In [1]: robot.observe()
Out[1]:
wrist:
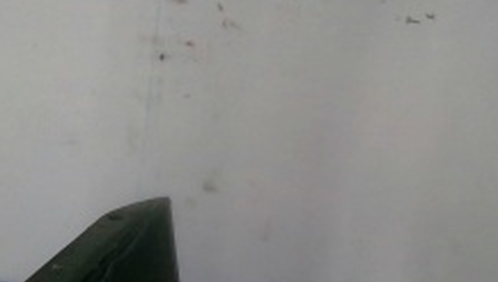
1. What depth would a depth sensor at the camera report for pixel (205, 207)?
Roughly 288 millimeters.
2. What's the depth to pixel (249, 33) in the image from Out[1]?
280 millimeters, roughly.
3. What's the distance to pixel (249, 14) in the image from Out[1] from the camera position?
279 millimeters from the camera.
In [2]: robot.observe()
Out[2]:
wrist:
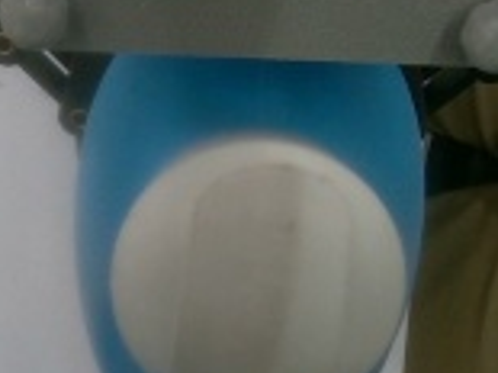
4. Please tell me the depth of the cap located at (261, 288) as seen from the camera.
Depth: 88 millimeters.
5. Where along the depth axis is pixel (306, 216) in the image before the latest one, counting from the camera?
The camera is 277 millimeters from pixel (306, 216) in the image before the latest one.
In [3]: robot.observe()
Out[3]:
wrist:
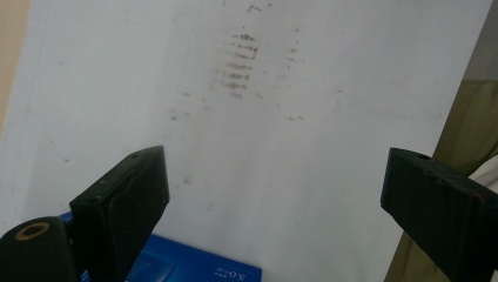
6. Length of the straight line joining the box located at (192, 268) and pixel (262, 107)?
Roughly 191 millimeters.
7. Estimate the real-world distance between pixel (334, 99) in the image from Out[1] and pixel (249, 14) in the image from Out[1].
Looks like 64 millimeters.
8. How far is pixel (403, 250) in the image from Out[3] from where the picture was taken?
Pixel (403, 250) in the image from Out[3] sits about 390 millimeters away.
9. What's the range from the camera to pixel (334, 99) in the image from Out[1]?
About 271 millimeters from the camera.
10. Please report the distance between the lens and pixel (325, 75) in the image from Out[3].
The depth is 285 millimeters.
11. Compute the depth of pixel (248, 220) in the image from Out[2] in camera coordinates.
About 87 millimeters.
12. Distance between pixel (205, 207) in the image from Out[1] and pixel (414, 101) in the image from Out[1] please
They're about 130 millimeters apart.
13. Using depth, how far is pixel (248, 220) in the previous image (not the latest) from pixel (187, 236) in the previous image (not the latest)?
It's about 8 millimeters.
